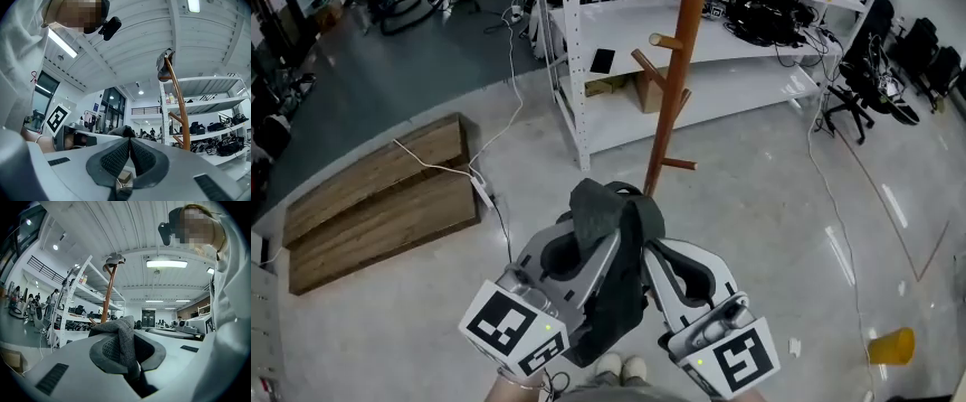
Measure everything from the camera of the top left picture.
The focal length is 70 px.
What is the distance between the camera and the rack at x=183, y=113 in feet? 0.8
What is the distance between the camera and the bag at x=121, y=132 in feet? 0.5
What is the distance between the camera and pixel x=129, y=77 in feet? 6.8
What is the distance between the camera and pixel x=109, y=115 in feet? 16.2
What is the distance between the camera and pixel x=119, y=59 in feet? 5.8
